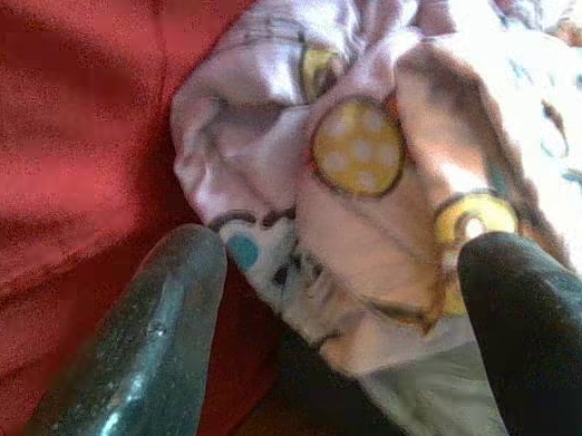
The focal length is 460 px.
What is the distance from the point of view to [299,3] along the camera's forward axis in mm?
361

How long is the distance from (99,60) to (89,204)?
0.319ft

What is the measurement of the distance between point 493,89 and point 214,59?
0.20 meters

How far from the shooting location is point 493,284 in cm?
8.6

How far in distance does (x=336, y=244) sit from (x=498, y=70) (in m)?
0.15

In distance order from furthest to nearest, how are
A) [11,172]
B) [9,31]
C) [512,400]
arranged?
[11,172] → [9,31] → [512,400]

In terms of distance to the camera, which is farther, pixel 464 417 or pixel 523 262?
pixel 464 417

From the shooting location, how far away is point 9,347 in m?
0.31

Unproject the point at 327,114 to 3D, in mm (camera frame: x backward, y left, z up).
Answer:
(-312, -25, 72)

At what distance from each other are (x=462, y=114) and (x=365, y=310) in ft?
0.47

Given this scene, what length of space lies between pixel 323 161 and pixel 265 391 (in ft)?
1.50

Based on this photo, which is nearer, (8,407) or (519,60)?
(519,60)

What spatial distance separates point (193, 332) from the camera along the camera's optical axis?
7.6 centimetres

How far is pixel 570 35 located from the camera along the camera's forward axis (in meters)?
0.49

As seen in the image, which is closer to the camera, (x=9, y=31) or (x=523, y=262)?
(x=523, y=262)

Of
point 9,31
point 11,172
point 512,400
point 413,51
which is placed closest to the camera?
point 512,400

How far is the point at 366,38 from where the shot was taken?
0.37 meters

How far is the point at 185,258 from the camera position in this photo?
86 millimetres

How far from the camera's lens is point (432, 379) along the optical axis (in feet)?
1.20

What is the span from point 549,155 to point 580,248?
0.200 ft

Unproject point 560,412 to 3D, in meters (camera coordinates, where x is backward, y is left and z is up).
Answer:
(-0.063, -0.040, -0.029)

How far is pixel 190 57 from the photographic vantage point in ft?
1.06

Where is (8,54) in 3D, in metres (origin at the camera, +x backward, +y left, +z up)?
(-0.194, 0.119, 0.069)
